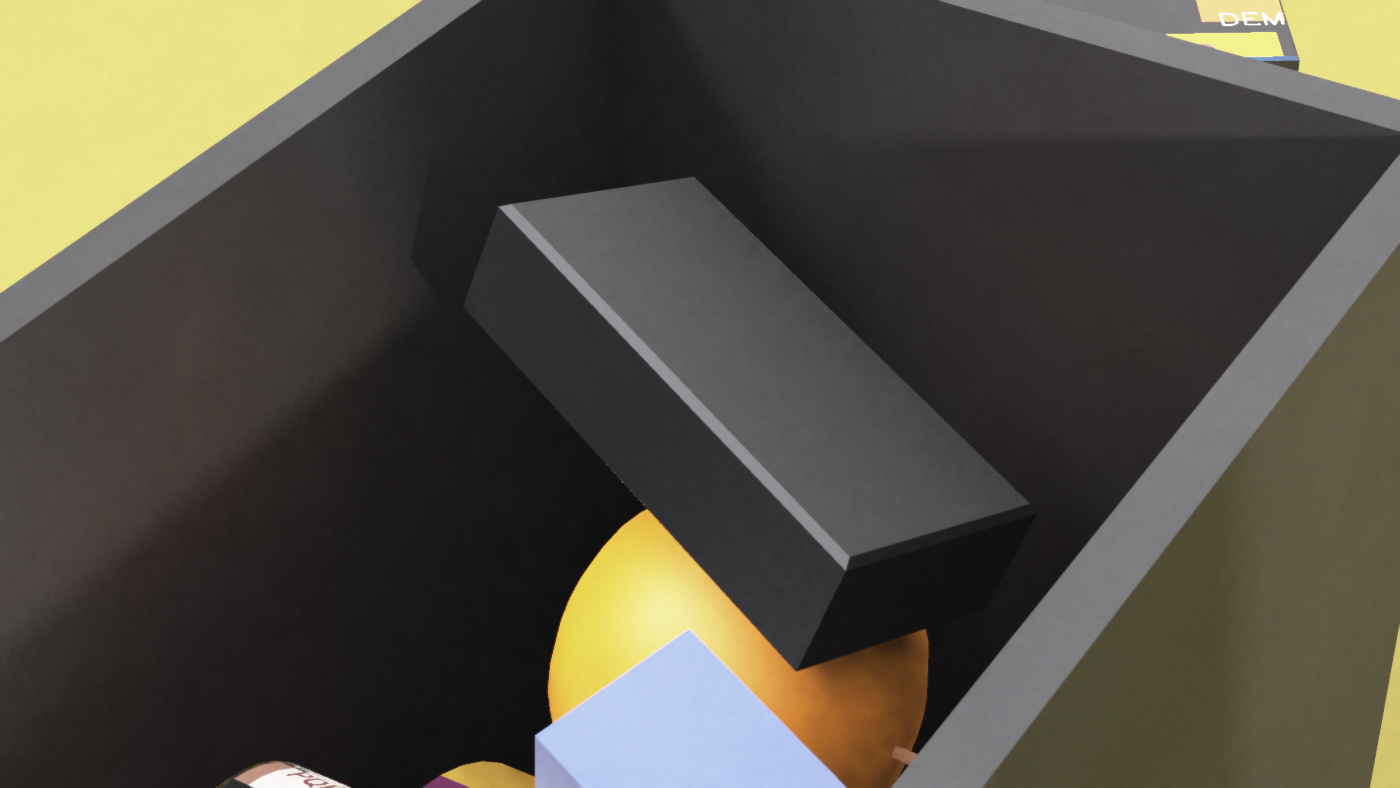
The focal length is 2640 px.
How far is it from the spot at (x=511, y=319) over to the block at pixel (x=747, y=417)?
[1] 0.029 meters [2] 0.058 meters [3] 0.115 meters
-> [2]
How far away from the viewer does the block at pixel (x=747, y=417) sit?
[1] 0.277 meters [2] 0.797 meters [3] 0.470 meters
-> [3]
Tell me which of the spot at (x=734, y=222) and the spot at (x=214, y=139) sits nearer to the lens.
[1] the spot at (x=734, y=222) [2] the spot at (x=214, y=139)
-> [1]
Depth reading at the spot at (x=1309, y=349)?
[1] 0.044 meters [2] 0.201 meters [3] 0.094 meters [4] 0.433 meters
-> [4]
